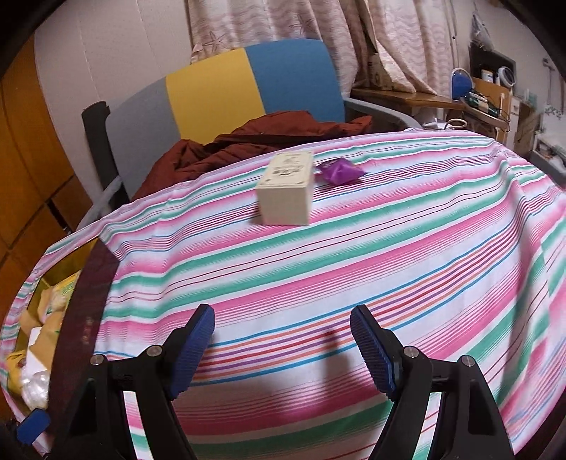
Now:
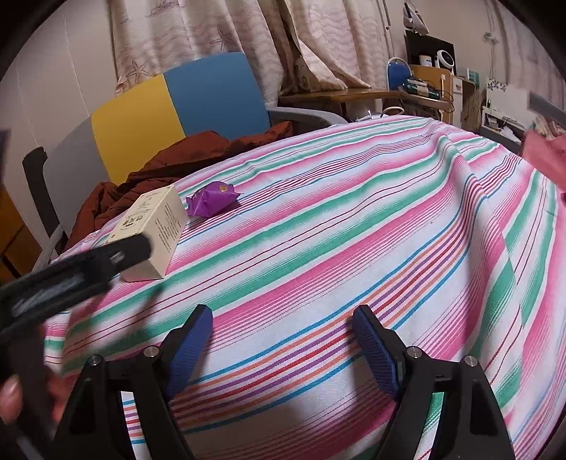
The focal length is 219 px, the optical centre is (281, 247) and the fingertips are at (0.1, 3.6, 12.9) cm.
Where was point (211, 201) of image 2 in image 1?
[344, 173]
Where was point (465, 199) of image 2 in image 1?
[518, 213]
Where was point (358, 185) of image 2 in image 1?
[448, 186]
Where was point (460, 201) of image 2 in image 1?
[513, 214]
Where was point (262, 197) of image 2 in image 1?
[379, 180]
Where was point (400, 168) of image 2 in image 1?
[475, 179]
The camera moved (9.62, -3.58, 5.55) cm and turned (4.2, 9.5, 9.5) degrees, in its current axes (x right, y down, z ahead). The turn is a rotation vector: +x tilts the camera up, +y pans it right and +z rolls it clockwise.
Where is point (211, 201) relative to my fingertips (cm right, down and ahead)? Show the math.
In image 1: (344, 173)
Lens distortion: too large to triangulate
Estimated depth: about 22.2 cm
Right of the camera: about -7.5 cm
Down from the camera: about -4.9 cm
From the fingertips = (right, down, depth) - fingertips = (-7.5, -4.9, 22.2) - (0.1, 3.6, 12.9) = (-7.6, -8.5, 9.3) cm
Would the fingertips close on that exact spot? no
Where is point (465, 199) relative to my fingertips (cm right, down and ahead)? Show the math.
In image 1: (518, 213)
Lens distortion: too large to triangulate
Estimated depth: about 14.7 cm
Right of the camera: about 17.4 cm
Down from the camera: about -4.6 cm
From the fingertips = (right, down, depth) - fingertips = (17.4, -4.6, 14.7) - (0.1, 3.6, 12.9) = (17.3, -8.2, 1.8) cm
Would the fingertips close on that exact spot? no
